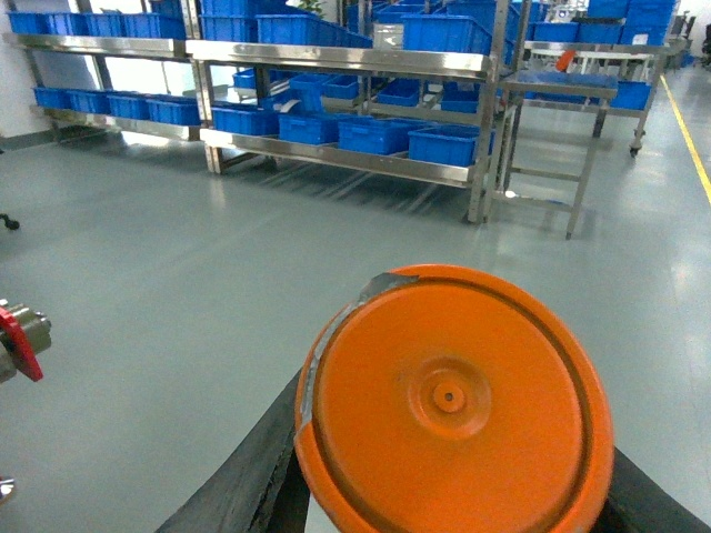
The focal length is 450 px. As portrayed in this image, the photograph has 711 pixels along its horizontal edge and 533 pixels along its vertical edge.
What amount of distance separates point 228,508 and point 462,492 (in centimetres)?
3.2

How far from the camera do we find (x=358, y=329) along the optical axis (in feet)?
0.23

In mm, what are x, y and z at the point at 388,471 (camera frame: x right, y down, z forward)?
(4, 28, 64)

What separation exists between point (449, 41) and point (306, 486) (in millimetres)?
2357

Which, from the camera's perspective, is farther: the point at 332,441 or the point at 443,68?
the point at 443,68

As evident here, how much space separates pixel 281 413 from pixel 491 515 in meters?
0.03

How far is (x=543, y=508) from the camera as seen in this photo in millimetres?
61

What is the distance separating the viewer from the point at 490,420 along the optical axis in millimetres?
65

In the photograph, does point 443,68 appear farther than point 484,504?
Yes

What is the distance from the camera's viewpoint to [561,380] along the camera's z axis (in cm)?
6.6

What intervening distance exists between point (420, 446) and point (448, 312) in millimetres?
20

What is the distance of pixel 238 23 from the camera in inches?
100.66

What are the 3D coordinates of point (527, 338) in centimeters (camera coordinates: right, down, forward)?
(2.5, 0.9, 6.7)

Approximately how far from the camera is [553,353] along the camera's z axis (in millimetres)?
66

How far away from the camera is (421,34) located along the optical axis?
2.13 metres

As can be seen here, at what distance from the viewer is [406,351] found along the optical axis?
6.8 cm

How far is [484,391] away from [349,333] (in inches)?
0.86

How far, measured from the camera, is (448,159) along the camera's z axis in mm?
2383

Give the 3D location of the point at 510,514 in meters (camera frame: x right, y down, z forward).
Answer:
(0.020, 0.033, 0.061)
